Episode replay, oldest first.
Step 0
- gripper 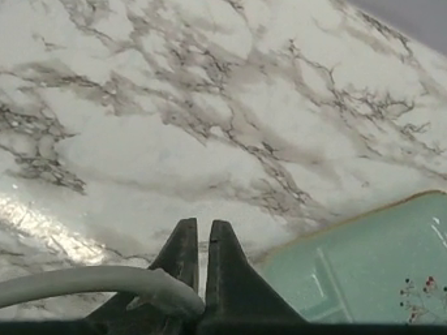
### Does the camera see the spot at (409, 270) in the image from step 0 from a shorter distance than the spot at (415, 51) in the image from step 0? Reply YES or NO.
YES.

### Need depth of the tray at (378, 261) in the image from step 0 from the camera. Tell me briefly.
That's 48.1 cm.

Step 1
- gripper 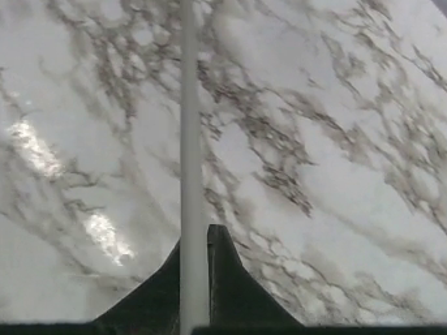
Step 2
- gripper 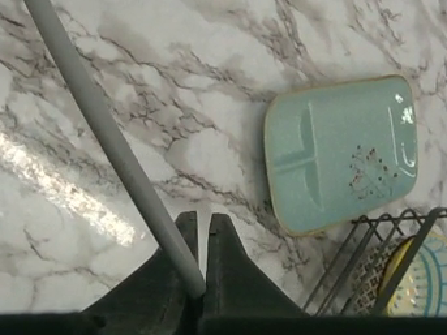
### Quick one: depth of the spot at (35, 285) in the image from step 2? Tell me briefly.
I'd estimate 36.2 cm.

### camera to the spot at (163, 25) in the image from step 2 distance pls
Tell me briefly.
Somewhere near 40.5 cm.

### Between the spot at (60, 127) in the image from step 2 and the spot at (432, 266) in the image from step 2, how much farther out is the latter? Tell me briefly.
Approximately 14.7 cm.

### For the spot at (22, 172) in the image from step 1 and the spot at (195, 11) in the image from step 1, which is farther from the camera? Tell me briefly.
The spot at (195, 11) in the image from step 1 is the farther one.

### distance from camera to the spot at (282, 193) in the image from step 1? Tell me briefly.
The depth is 52.8 cm.

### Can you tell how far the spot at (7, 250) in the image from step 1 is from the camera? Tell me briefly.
The spot at (7, 250) in the image from step 1 sits about 45.2 cm away.

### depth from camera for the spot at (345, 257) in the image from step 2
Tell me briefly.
About 54.7 cm.

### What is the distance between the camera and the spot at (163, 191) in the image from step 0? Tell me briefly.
The spot at (163, 191) in the image from step 0 sits about 47.7 cm away.

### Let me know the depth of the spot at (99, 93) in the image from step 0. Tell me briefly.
49.2 cm or so.

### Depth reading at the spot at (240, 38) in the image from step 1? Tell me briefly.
Roughly 56.7 cm from the viewpoint.

